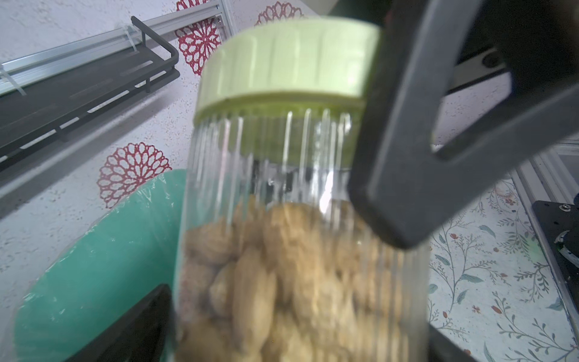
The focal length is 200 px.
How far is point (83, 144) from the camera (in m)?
0.39
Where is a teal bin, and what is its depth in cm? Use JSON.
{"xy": [119, 261], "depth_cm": 24.3}
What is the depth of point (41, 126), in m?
0.27
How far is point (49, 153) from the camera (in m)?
0.34
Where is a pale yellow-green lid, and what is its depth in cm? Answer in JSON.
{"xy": [304, 55], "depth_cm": 4.6}
